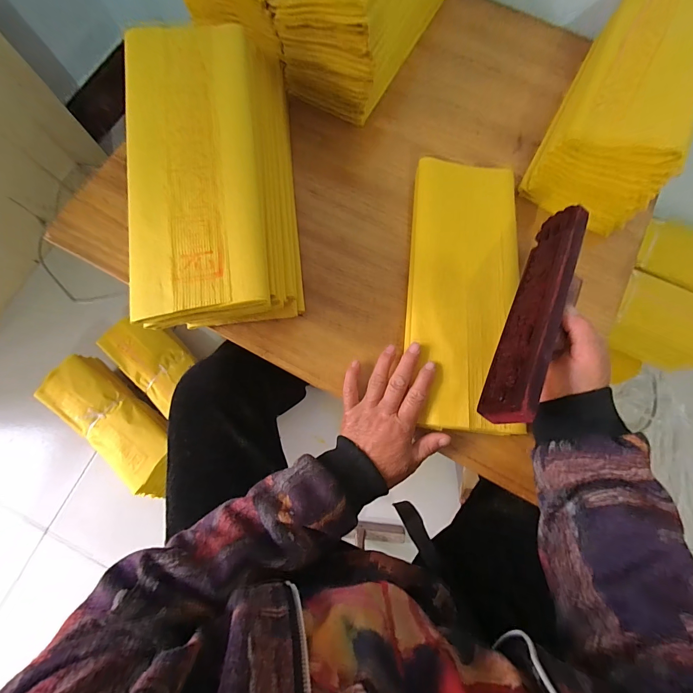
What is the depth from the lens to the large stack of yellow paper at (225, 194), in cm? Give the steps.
Edges: (210, 26), (218, 325)
True span parallel to the image plane ≈ 32.9 cm
Span in pixels = sqrt((218 - 210)^2 + (325 - 26)^2) = 299 px
Focal length ≈ 340 px
Distance = focal length * true span / span in pixels = 340 * 32.9 / 299 = 37.4 cm
